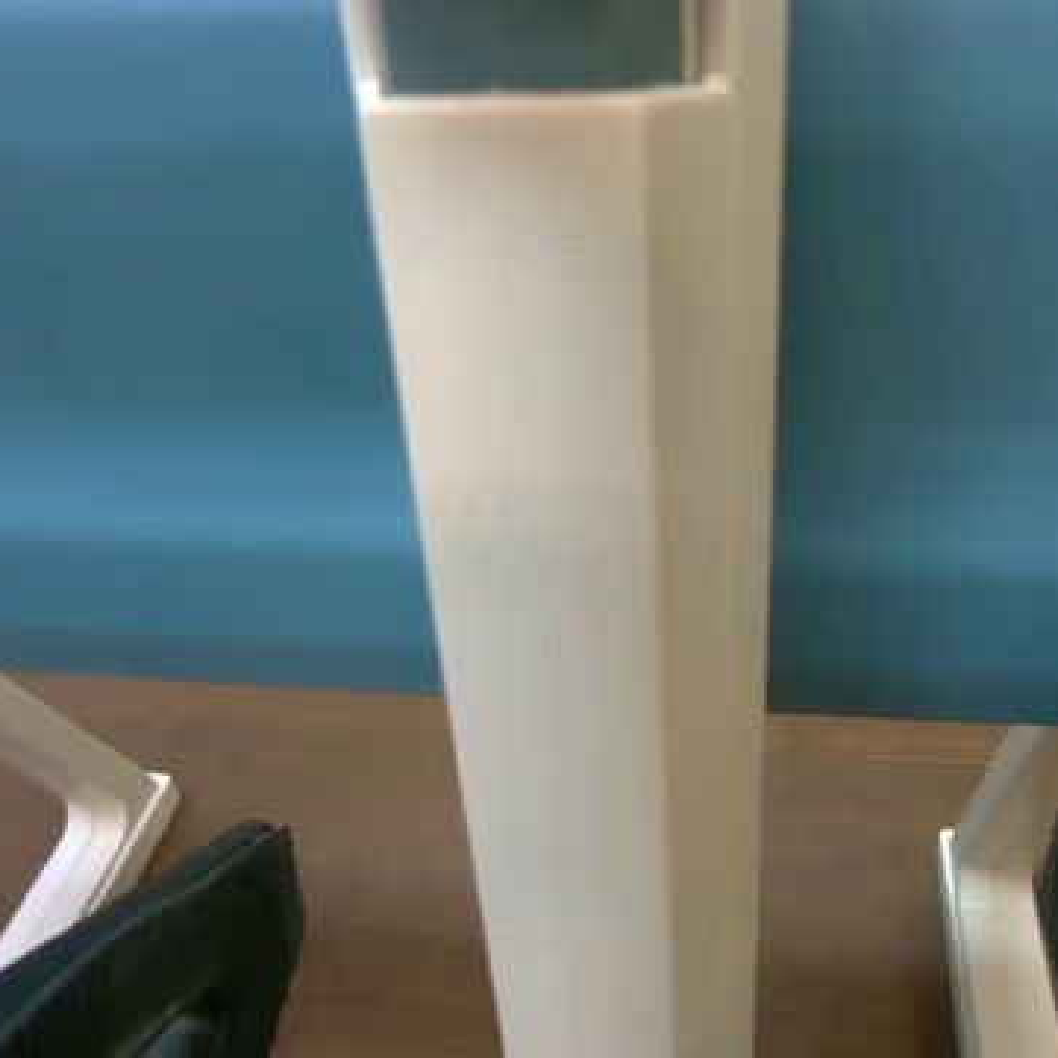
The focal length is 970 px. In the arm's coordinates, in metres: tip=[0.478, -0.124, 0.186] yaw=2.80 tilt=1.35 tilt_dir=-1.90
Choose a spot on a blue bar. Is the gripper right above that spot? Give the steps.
Blue bar: pixel (89, 324)
Spot straight below the gripper: below the picture
Error right in the picture ≈ -0.058 m
Error up in the picture ≈ 0.031 m
Picture right, in the arm's axes = (cos(yaw), sin(yaw)) = (cos(2.80), sin(2.80)) = (-0.942, 0.335)
Picture up, in the arm's axes = (-sin(yaw), cos(yaw)) = (-0.335, -0.942)
Move = error right · picture right + error up · picture up = -0.058 · (-0.942, 0.335) + 0.031 · (-0.335, -0.942) = (0.044, -0.049) m
Goal = tip + move = (0.478, -0.124) + (0.044, -0.049) = (0.522, -0.173) m
Length of the move = √(0.044² + (-0.049)²) = 0.066 m
Lined up (within 0.02 m)? 0.066 ≥ 0.02, so no
